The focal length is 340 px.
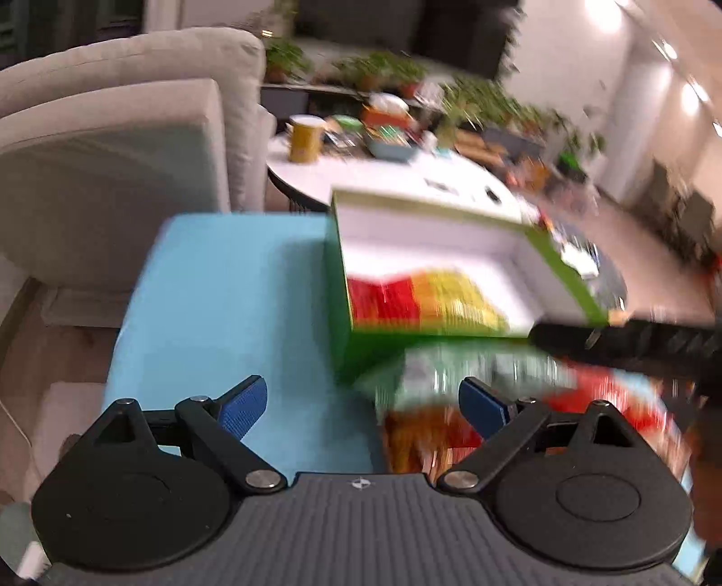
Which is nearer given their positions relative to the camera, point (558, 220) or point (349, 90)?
point (558, 220)

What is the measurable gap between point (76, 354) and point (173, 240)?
0.721 metres

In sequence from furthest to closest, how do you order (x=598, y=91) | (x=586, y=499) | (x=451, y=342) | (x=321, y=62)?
(x=598, y=91)
(x=321, y=62)
(x=451, y=342)
(x=586, y=499)

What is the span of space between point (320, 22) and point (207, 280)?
224.4 centimetres

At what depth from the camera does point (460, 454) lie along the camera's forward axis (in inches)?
7.66

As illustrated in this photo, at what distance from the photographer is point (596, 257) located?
0.965m

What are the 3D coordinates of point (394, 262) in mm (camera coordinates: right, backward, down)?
(37, -376, -44)

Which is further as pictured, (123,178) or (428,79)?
(428,79)

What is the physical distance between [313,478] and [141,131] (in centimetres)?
35.8

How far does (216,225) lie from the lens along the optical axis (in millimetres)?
370

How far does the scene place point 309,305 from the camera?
12.04 inches

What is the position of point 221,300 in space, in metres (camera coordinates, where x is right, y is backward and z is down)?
(-0.125, -0.286, -0.001)

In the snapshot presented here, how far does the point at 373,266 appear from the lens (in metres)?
0.363

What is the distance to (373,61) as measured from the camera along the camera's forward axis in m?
1.803

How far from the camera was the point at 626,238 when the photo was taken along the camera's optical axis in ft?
8.142

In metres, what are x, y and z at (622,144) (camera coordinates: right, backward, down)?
(3.146, -2.818, -1.900)

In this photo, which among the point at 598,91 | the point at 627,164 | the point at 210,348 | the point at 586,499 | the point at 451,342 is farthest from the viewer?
the point at 627,164

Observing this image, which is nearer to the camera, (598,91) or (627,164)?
(598,91)

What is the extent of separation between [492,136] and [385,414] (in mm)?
2613

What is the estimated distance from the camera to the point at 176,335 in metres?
0.248

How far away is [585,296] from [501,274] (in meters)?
0.121

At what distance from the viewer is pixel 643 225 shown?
10.161ft

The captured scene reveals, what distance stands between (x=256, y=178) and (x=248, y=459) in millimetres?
682
